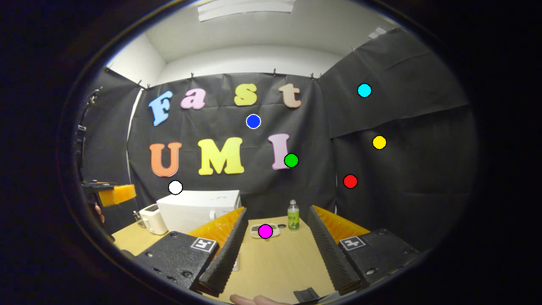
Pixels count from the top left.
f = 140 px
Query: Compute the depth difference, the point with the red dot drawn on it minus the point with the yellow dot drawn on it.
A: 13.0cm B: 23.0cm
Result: B
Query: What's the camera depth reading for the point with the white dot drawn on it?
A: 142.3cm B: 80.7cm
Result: B
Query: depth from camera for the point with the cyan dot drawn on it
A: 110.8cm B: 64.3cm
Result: B
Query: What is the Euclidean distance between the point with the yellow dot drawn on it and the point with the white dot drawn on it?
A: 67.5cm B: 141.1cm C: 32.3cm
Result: B
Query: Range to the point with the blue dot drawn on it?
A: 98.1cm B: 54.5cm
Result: A
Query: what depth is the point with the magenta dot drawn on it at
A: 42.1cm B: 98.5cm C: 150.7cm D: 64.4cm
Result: D
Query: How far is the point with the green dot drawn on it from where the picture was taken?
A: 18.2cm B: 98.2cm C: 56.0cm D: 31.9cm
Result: B
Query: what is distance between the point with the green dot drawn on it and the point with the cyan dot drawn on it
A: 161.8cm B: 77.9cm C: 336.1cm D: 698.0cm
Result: B
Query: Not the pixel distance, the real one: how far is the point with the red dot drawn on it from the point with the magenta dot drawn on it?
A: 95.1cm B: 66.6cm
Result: B
